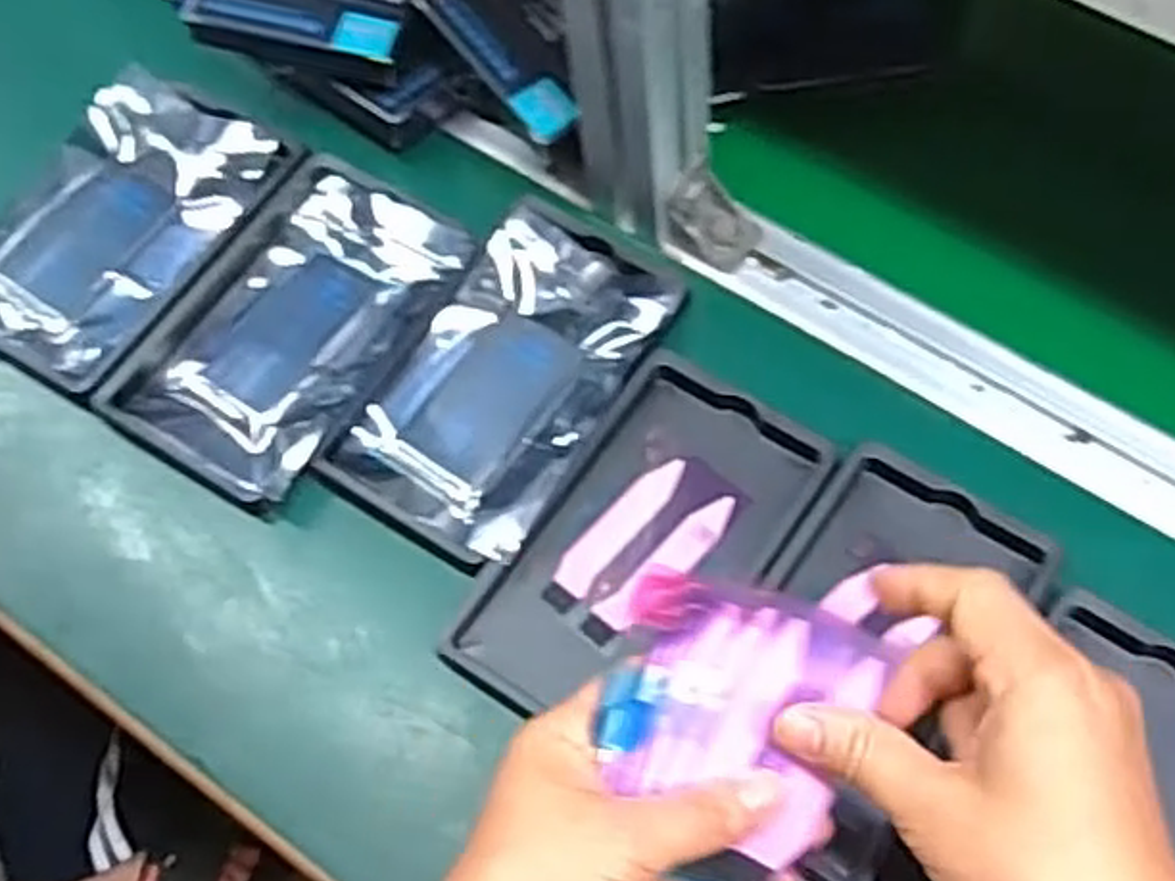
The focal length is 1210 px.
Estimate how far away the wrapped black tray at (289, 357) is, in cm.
53.4
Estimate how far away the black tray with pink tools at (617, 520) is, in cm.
48.6
